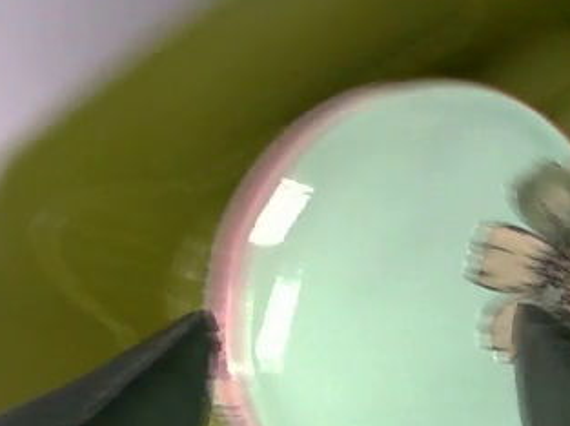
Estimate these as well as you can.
Query: Locate a mint green plate with one point.
Result: column 416, row 408
Query: Which one is closer up, the spot at pixel column 2, row 255 or the spot at pixel column 133, row 60? Use a full sentence.
Result: In the depth comparison of the spot at pixel column 2, row 255 and the spot at pixel column 133, row 60, the closer one is the spot at pixel column 133, row 60.
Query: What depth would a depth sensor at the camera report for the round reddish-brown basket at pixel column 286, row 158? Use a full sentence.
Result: I can't find the round reddish-brown basket in this picture.
